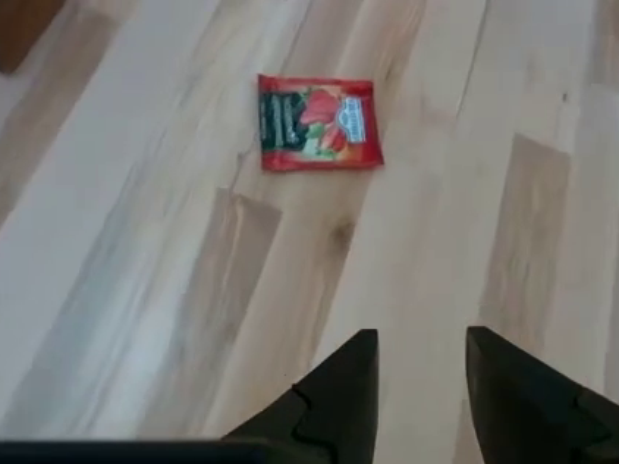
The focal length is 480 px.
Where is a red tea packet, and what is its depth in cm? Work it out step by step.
Position in the image: (319, 134)
Edge pixels: (259, 123), (375, 120)
Apparent size = sqrt((375 - 259)^2 + (123 - 120)^2) = 116 px
Actual size: about 7.4 cm
Distance from the camera = focal length * actual size / apparent size = 480 * 7.4 / 116 = 30.6 cm
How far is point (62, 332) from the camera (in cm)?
23.6
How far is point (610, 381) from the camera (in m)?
0.302
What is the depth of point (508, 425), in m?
0.080
